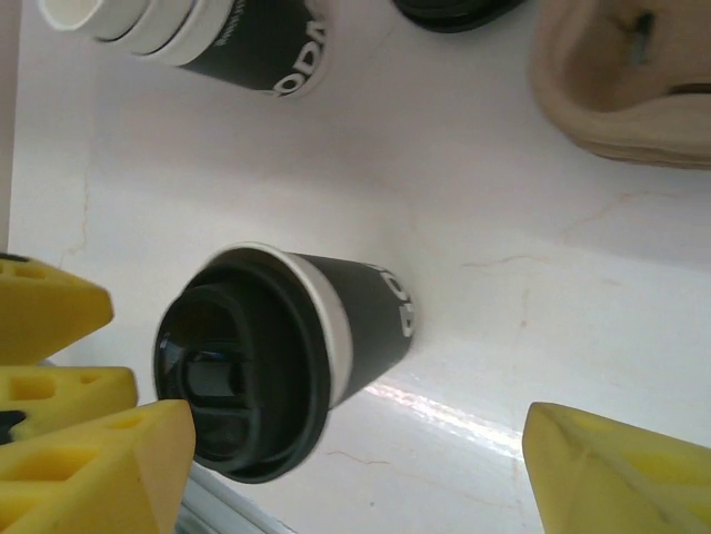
For the fingertips to be even with the cup @ (102, 19), the arm must advance 13.7 cm.
For the fingertips to be even with the brown pulp holder @ (620, 67), the arm must advance 12.7 cm.
For the fingertips to be even with the black lid @ (240, 345), the arm must advance 5.6 cm.
Before approaching the cup @ (102, 19), the arm must first move 10.7 cm left and 8.3 cm up.
To line up with the brown pulp holder @ (620, 67), the gripper must shift right.
To point straight at the brown pulp holder @ (620, 67), the robot's hand shifts in its camera picture up.
